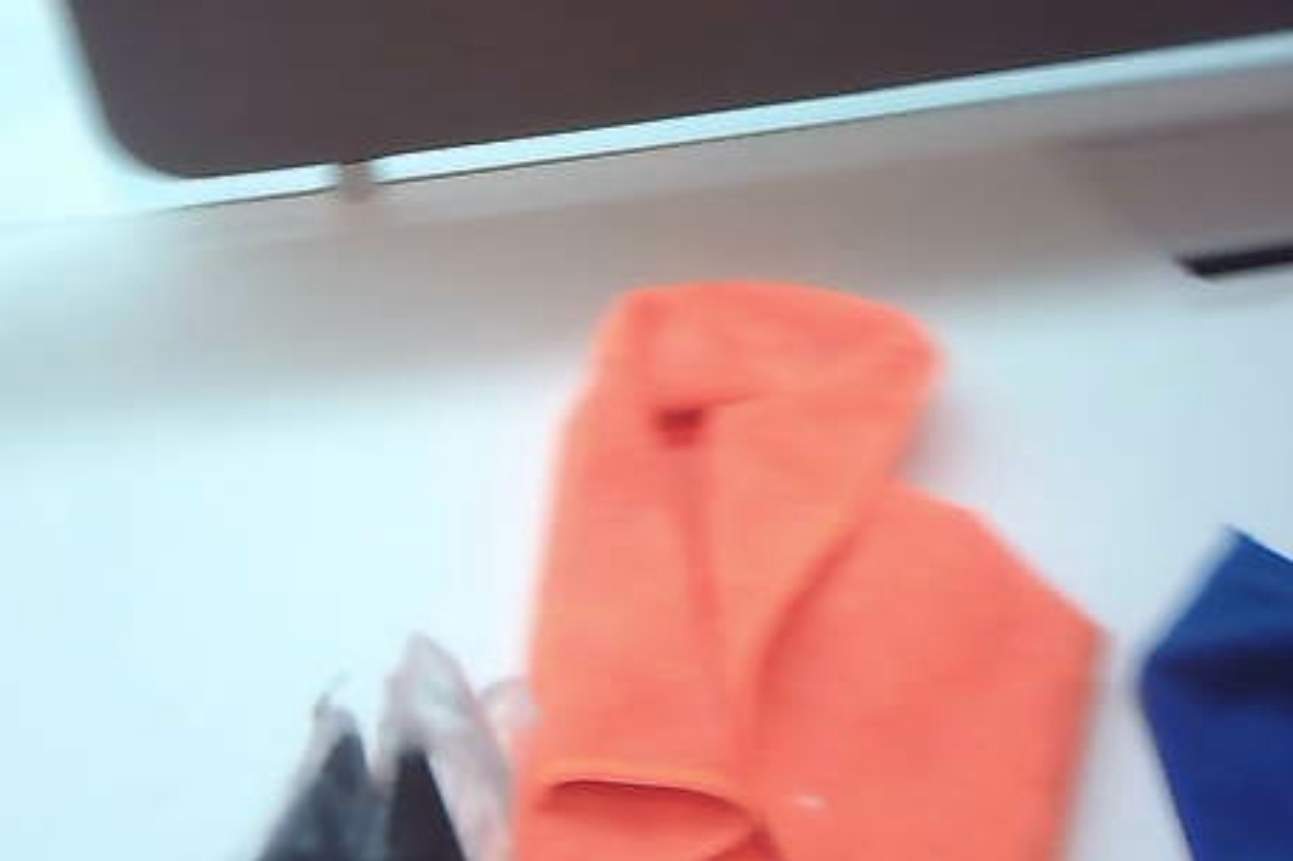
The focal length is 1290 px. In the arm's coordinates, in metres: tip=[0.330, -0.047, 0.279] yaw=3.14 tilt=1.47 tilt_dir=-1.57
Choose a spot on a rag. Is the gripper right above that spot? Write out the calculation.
Rag: at (1268, 728)
Where the gripper would land: below the image
Error right in the image: about 0.203 m
Error up in the image: about 0.166 m
Image right, in the arm's axes = (cos(yaw), sin(yaw)) = (cos(3.14), sin(3.14)) = (-1.000, 0.002)
Image up, in the arm's axes = (-sin(yaw), cos(yaw)) = (-0.002, -1.000)
Move = error right * image right + error up * image up = 0.203 * (-1.000, 0.002) + 0.166 * (-0.002, -1.000) = (-0.203, -0.166) m
Goal = tip + move = (0.330, -0.047) + (-0.203, -0.166) = (0.127, -0.213) m
Distance to move = sqrt((-0.203)^2 + (-0.166)^2) = 0.262 m
Lined up (within 0.02 m)? 0.262 >= 0.02, so no
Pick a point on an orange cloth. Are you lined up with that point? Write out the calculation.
Orange cloth: at (791, 640)
Where the gripper would land: below the image
Error right in the image: about 0.077 m
Error up in the image: about 0.187 m
Image right, in the arm's axes = (cos(yaw), sin(yaw)) = (cos(3.14), sin(3.14)) = (-1.000, 0.002)
Image up, in the arm's axes = (-sin(yaw), cos(yaw)) = (-0.002, -1.000)
Move = error right * image right + error up * image up = 0.077 * (-1.000, 0.002) + 0.187 * (-0.002, -1.000) = (-0.077, -0.187) m
Goal = tip + move = (0.330, -0.047) + (-0.077, -0.187) = (0.253, -0.234) m
Distance to move = sqrt((-0.077)^2 + (-0.187)^2) = 0.202 m
Lined up (within 0.02 m)? 0.202 >= 0.02, so no
